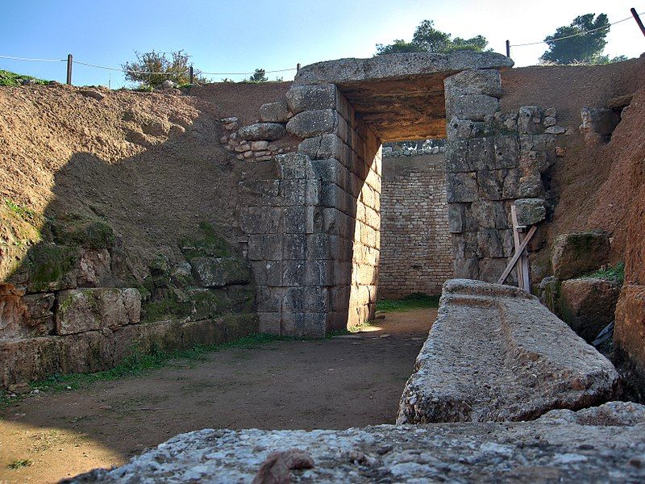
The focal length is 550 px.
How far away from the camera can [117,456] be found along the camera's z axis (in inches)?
137

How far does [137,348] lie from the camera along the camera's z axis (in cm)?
617

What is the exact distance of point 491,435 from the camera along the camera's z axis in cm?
182

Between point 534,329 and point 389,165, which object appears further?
point 389,165

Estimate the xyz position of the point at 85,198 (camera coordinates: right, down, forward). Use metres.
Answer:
(-2.95, -0.55, 6.82)

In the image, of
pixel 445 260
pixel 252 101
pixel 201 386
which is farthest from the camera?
pixel 445 260

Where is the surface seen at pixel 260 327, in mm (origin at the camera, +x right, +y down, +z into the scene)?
(-1000, 1392, 8906)

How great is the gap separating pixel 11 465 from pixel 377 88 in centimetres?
813

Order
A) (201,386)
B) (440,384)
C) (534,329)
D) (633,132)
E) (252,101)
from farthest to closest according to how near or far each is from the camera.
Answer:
(252,101) → (633,132) → (201,386) → (534,329) → (440,384)

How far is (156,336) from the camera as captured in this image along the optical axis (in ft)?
21.3

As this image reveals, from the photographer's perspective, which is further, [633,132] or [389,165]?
[389,165]

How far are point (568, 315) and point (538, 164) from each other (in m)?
4.16

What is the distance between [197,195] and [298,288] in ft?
7.36

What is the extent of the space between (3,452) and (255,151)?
7074mm

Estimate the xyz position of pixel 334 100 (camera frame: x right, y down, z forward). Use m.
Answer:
(0.22, -2.44, 9.48)

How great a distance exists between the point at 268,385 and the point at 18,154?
3918 mm

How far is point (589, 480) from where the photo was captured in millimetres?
1321

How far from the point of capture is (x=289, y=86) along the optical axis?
10055mm

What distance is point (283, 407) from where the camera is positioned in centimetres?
477

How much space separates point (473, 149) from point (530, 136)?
86cm

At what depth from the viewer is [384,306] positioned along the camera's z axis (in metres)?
15.6

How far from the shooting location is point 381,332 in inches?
391

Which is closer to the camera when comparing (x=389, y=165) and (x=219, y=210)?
(x=219, y=210)
